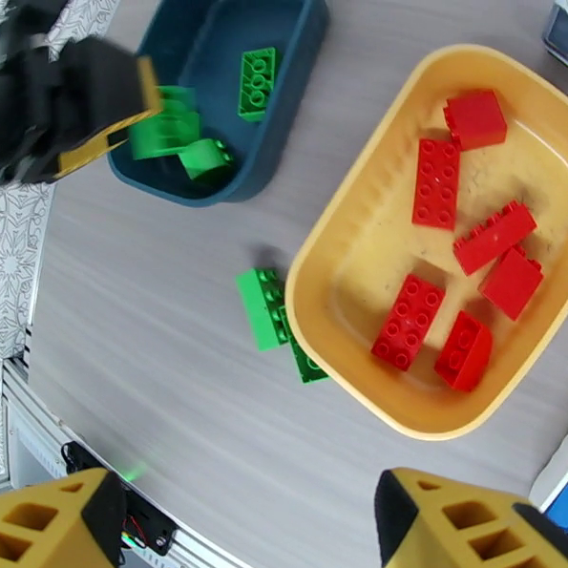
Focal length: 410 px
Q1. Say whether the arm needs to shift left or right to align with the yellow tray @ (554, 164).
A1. To grasp the yellow tray, the jaws have to slide right.

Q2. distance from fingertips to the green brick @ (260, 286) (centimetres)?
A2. Straight-line range from the fingertips to the green brick @ (260, 286): 23.2 cm.

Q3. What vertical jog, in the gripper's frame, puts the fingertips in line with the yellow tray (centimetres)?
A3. The vertical component of the yellow tray's offset from the gripper axis, in the wrist image, is 7.0 cm up.

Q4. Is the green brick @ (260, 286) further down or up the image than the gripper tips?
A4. In the image, the green brick @ (260, 286) appears further up.

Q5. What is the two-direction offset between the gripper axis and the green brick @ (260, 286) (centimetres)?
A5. Aligning the claw with the green brick @ (260, 286) in the gripper's frame takes 0.1 cm right and 5.4 cm down.

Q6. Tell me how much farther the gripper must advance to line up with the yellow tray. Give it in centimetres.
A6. The fingertips would come level with the yellow tray after a forward move of 17.9 cm.

